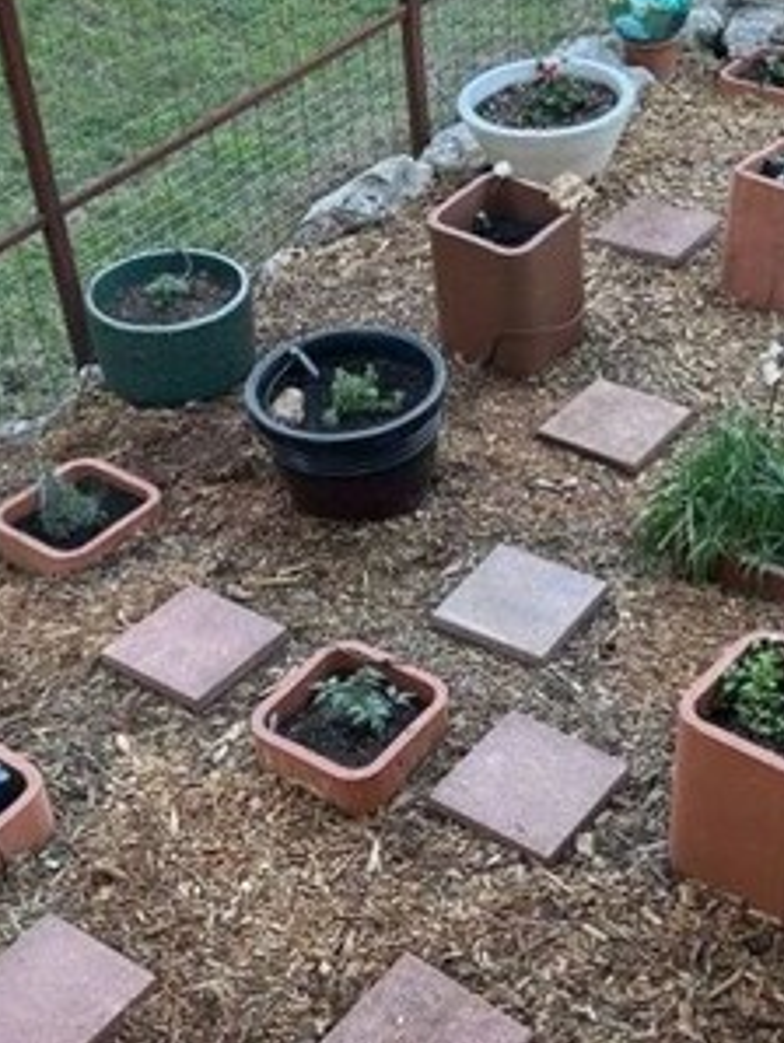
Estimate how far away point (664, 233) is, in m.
5.465
